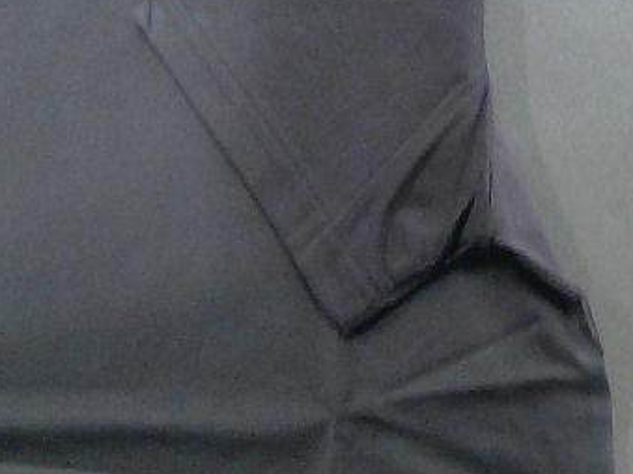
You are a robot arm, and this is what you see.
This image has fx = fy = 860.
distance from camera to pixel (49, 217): 15.5 inches
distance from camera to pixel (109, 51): 15.5 inches
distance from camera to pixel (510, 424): 12.3 inches
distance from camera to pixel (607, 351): 12.3 inches
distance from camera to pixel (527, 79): 13.0 inches
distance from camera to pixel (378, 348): 13.1 inches
